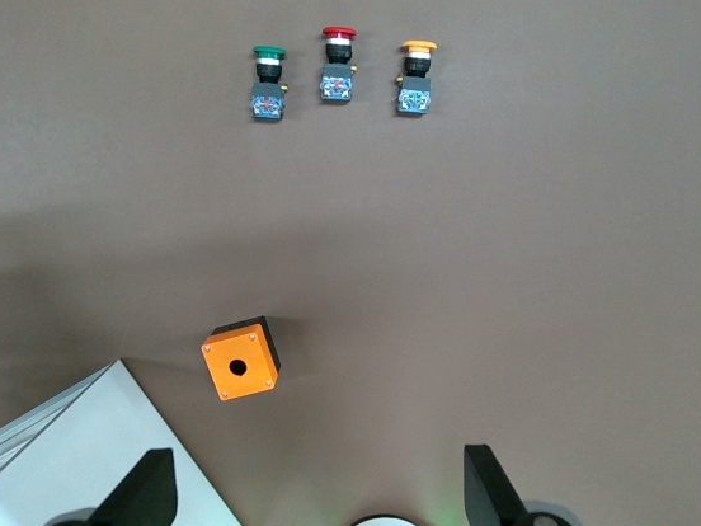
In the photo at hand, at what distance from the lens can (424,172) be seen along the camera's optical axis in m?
0.61

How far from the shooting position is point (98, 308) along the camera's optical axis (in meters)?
0.66

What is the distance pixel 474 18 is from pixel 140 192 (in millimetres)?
454

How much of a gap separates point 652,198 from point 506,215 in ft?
0.60

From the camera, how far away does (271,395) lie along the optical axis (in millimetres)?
682

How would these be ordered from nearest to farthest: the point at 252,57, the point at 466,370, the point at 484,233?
the point at 252,57 → the point at 484,233 → the point at 466,370

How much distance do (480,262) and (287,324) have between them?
267mm

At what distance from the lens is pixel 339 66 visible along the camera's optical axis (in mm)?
561

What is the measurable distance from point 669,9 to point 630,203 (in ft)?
0.73

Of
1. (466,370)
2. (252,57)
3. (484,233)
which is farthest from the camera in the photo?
(466,370)

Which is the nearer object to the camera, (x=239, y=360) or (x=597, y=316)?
(x=239, y=360)

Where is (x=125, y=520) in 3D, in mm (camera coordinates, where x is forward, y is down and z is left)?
(115, 62, 54)

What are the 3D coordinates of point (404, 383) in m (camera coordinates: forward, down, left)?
(0.676, 0.166, -0.075)

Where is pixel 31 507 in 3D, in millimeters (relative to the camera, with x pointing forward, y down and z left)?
(428, 218, 284)

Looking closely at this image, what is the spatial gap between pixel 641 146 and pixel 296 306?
47.6 cm

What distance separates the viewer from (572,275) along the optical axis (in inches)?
25.11

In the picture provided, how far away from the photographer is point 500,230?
2.052 feet

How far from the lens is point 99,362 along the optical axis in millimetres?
673

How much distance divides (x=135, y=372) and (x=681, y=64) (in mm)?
795

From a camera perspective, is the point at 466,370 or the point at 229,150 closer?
the point at 229,150

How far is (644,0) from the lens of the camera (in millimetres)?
562

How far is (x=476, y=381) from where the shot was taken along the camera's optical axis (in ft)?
2.21

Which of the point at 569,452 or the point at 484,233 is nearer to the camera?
the point at 484,233
